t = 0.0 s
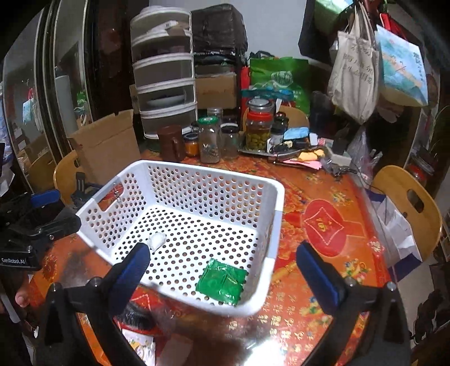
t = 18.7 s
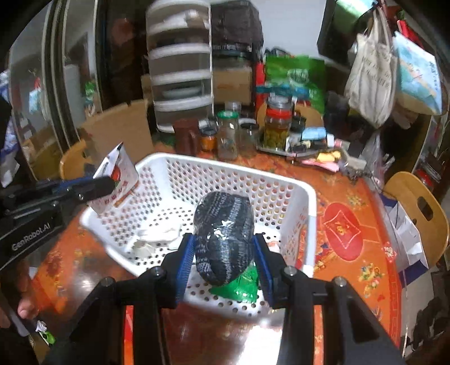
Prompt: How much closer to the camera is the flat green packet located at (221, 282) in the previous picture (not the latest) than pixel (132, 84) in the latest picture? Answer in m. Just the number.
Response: 0.652

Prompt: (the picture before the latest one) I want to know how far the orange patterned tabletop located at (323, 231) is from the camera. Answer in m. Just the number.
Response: 0.327

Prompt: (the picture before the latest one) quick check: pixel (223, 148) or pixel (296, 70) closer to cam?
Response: pixel (223, 148)

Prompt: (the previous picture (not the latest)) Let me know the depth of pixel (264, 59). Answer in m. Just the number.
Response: 0.781

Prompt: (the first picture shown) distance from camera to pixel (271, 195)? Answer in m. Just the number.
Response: 0.264

